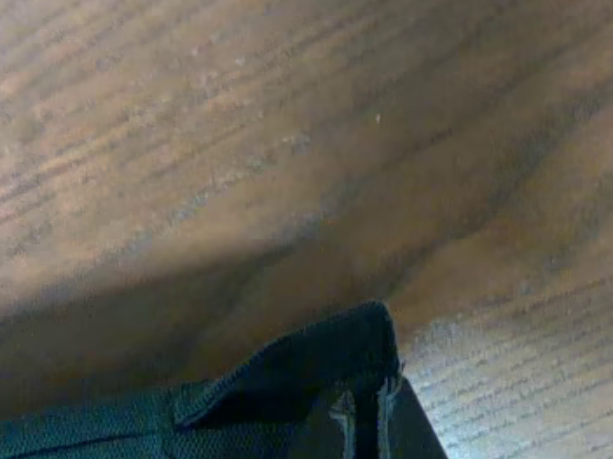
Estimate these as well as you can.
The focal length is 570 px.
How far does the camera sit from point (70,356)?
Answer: Point (70,356) sits about 17.6 centimetres away.
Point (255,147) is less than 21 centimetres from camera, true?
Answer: Yep.
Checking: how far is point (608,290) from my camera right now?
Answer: Close to 13.3 centimetres.
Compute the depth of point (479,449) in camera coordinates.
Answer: It's about 14.1 centimetres away.
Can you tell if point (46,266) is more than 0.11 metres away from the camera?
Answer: Yep.
